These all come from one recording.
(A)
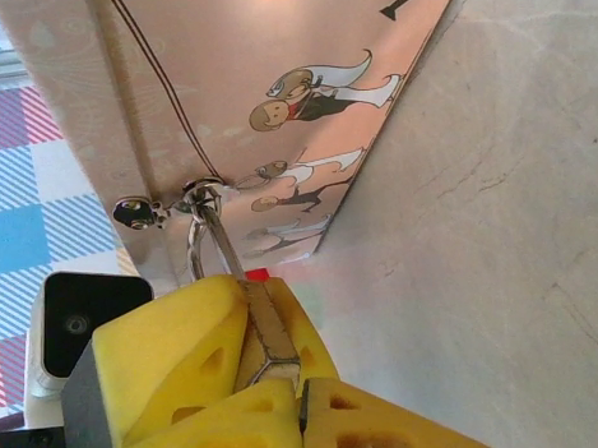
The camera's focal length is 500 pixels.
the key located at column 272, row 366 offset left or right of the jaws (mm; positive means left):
+6
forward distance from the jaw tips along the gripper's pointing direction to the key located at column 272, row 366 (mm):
9
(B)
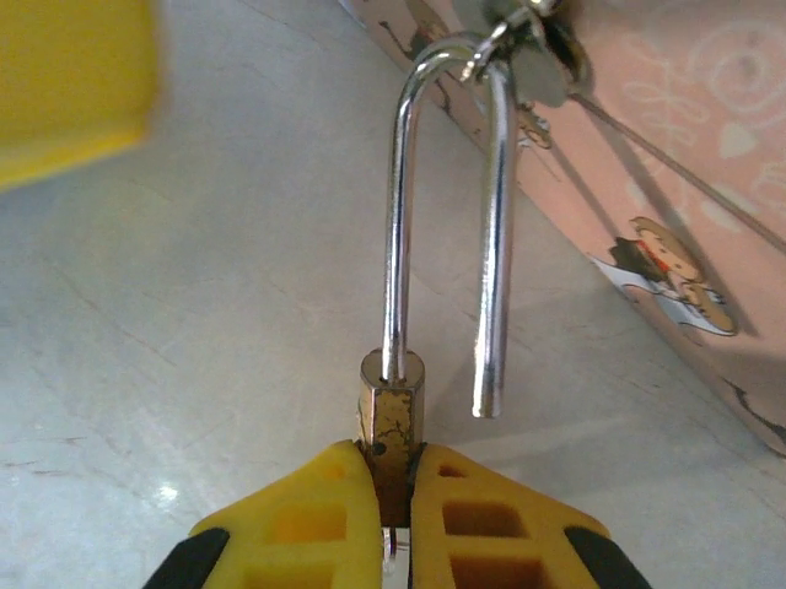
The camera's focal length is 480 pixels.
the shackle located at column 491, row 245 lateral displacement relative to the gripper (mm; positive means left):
-13
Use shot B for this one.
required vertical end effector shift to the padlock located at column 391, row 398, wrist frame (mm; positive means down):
-19
